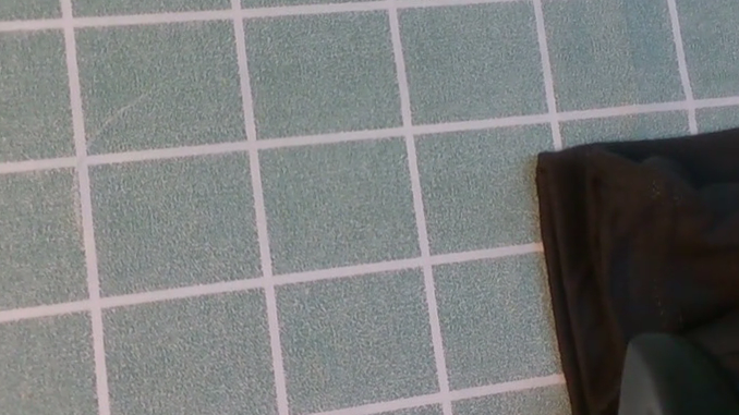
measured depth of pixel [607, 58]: 0.309 meters
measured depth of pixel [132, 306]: 0.266 meters
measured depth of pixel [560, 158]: 0.295 meters
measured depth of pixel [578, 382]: 0.291 meters
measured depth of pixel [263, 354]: 0.274 meters
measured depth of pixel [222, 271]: 0.273 meters
